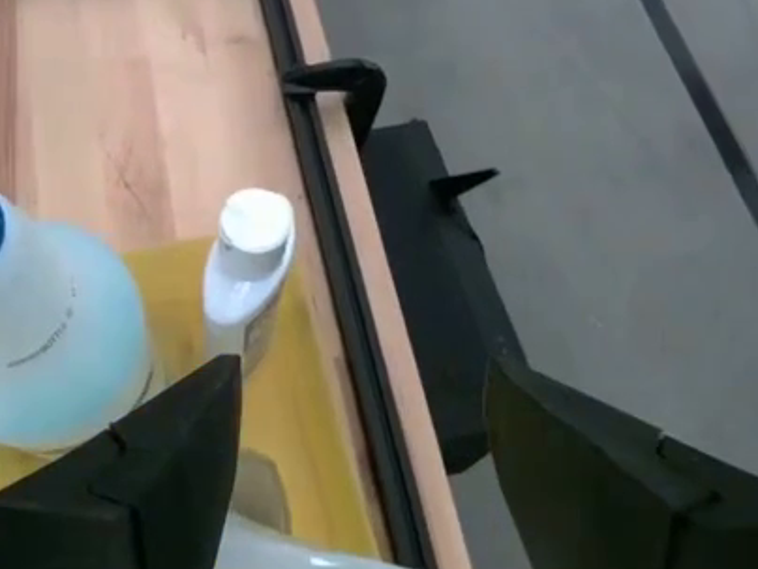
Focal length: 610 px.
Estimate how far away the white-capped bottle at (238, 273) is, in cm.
24.7
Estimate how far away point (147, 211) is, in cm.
42.0
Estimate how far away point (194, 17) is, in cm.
48.8
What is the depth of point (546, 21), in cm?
167.0
